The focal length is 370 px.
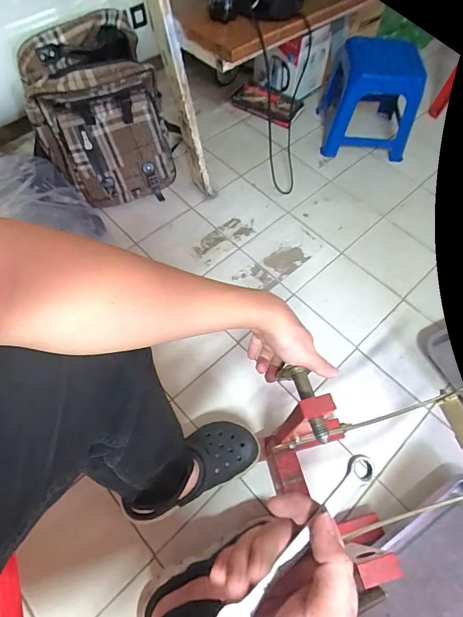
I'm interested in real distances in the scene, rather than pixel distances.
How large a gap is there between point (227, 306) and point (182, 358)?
537mm

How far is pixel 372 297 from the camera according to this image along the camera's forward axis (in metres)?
0.91

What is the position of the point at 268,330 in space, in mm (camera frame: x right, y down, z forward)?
(37, 22, 373)

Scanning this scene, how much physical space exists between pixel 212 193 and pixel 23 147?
2.059ft

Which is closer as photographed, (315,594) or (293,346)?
(315,594)

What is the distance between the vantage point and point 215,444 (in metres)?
0.69

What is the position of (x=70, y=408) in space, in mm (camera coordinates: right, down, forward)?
(-124, 77, 286)

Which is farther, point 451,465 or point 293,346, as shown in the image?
point 451,465

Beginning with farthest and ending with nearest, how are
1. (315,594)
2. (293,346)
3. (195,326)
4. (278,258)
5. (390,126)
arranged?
(390,126), (278,258), (293,346), (195,326), (315,594)

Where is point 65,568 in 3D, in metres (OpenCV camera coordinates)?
(-0.295, 0.461, 0.658)

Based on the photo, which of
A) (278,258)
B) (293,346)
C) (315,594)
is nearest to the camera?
(315,594)

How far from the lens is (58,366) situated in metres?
0.28

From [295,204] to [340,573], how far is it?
952 millimetres

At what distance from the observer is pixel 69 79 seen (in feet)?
2.46

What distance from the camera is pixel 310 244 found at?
98.5cm

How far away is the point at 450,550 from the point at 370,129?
3.781ft

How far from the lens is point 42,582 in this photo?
645 mm

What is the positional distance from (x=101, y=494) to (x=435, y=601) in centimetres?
62.6

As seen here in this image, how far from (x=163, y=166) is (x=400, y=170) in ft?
2.25

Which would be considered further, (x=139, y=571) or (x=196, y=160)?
(x=196, y=160)

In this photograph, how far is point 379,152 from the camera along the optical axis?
1.10 meters

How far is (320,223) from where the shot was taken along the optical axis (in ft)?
3.33

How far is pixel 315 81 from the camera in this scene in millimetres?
1235
